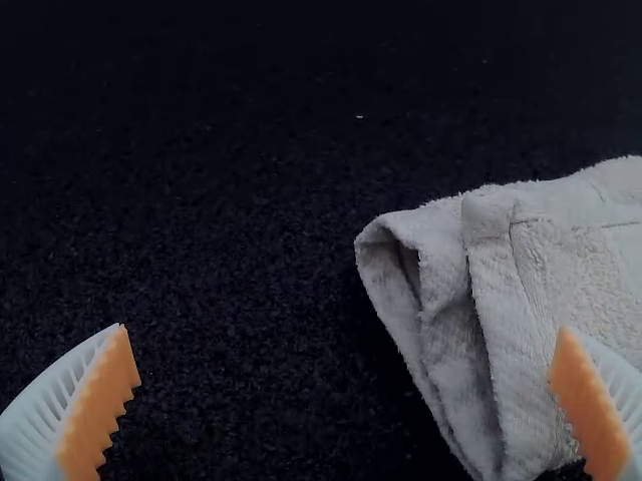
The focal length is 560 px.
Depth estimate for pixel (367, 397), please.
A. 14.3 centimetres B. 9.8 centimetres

A.

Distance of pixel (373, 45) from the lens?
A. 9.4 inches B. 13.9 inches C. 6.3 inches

A.

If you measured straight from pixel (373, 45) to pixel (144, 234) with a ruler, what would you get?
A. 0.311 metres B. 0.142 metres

B.

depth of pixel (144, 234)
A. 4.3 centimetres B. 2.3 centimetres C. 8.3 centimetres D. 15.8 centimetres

D.

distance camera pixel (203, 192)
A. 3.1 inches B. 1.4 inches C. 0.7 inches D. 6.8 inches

D.

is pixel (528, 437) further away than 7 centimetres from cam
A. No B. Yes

B.

